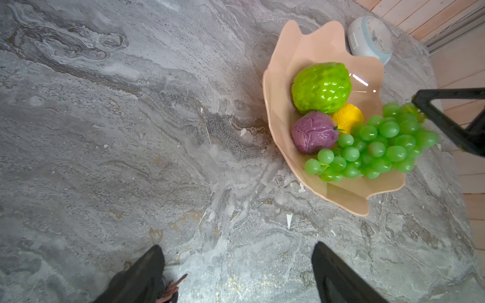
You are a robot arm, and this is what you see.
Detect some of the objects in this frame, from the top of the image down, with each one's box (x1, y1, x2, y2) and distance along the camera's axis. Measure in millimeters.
pink bowl: [263, 20, 405, 216]; 243 mm
green bumpy fruit: [292, 62, 352, 114]; 212 mm
yellow fruit: [329, 103, 364, 134]; 243 mm
purple cabbage: [291, 111, 339, 154]; 218 mm

